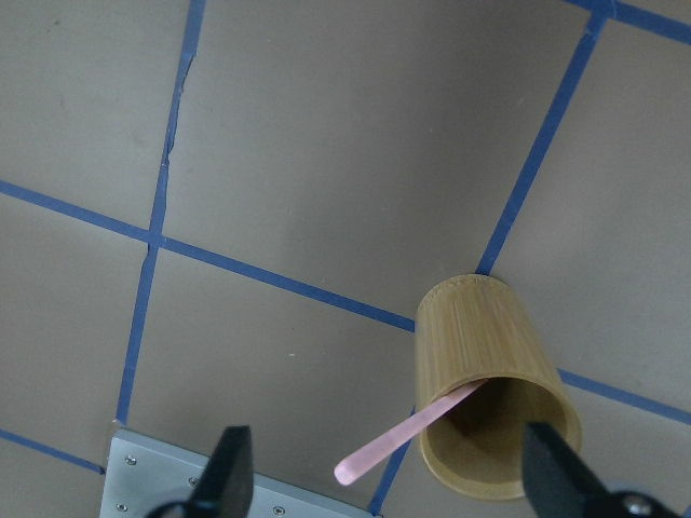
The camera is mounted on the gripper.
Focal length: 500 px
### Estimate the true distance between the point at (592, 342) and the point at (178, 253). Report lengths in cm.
~31.2 cm

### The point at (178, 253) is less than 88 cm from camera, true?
yes

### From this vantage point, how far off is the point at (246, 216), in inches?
~14.3 in

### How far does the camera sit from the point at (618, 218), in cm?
~33.0 cm

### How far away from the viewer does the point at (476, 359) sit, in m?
~0.252 m

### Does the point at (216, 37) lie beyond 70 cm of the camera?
no

